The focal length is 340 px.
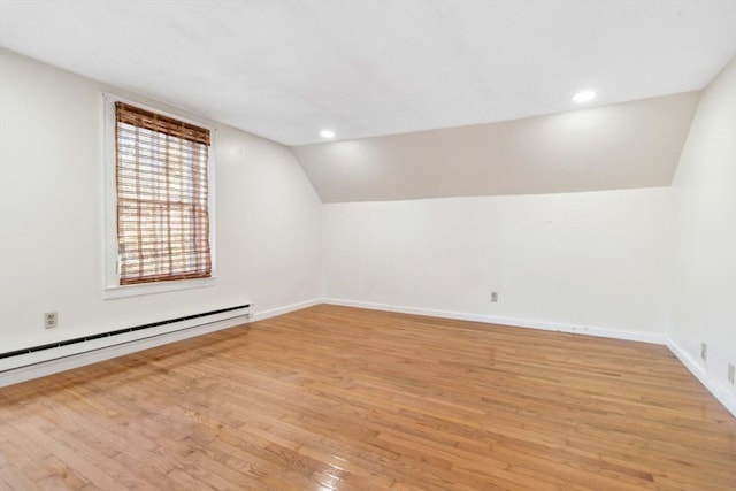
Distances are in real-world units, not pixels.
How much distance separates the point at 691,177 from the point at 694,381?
1.71 m

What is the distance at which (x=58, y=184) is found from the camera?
2.65 m

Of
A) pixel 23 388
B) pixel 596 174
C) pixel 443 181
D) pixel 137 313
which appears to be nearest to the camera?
pixel 23 388

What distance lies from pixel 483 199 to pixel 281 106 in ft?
8.94

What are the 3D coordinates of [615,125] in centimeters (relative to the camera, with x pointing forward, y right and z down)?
(326, 237, -114)

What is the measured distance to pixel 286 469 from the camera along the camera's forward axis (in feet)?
5.19

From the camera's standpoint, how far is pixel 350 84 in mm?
2762

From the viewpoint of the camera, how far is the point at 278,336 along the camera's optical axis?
3.75 meters

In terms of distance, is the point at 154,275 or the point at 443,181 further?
the point at 443,181

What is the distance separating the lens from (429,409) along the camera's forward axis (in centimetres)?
215

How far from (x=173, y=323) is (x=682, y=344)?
4.80 m

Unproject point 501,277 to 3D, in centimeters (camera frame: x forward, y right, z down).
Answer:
(436, 171, 41)

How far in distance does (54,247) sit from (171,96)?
1.59 m

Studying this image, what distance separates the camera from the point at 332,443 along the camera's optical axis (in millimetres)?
1790

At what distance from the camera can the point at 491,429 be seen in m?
1.93

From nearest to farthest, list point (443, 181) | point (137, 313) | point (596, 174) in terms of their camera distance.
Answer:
point (137, 313)
point (596, 174)
point (443, 181)

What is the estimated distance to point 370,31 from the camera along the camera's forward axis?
6.67 ft

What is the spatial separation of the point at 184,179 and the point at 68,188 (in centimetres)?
97

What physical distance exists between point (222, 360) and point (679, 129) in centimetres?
460

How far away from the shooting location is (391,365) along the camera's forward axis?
294cm

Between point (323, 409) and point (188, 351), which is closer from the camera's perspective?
point (323, 409)

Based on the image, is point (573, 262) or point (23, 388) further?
point (573, 262)

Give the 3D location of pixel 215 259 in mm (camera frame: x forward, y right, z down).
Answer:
(3840, -1718, 156)
